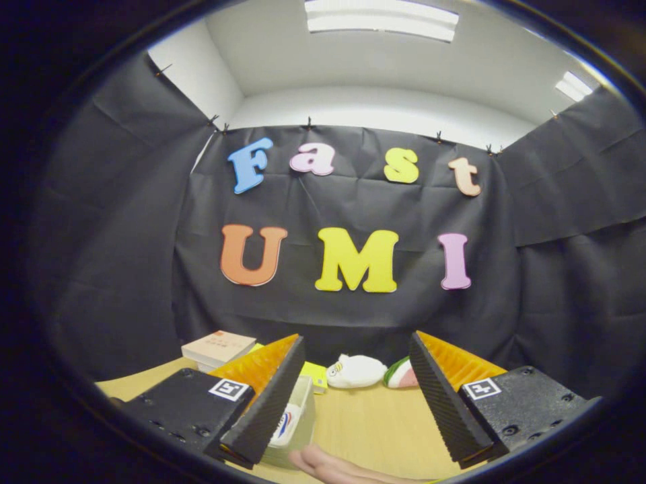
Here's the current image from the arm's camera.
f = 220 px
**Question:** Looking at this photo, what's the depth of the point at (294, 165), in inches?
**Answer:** 41.6in

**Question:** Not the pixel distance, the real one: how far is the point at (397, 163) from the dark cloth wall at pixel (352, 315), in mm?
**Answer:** 934mm

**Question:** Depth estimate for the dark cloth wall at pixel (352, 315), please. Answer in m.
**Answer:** 0.883m

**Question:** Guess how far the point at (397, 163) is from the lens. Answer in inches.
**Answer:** 42.3in

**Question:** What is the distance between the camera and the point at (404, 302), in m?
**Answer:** 0.883m

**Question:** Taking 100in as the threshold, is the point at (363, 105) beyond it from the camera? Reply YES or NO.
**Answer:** NO

